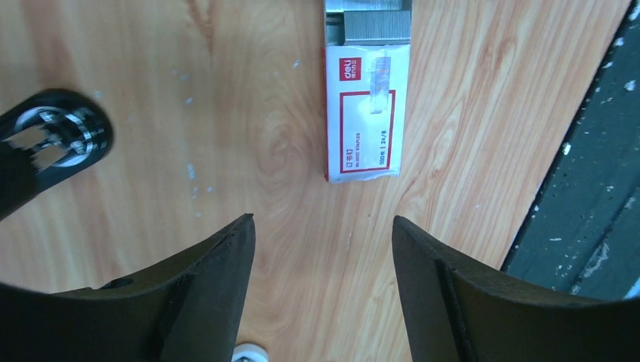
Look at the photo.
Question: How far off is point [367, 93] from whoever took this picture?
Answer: Close to 153 mm.

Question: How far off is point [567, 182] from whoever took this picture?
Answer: Close to 206 mm.

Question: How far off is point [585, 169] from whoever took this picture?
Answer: Close to 202 mm.

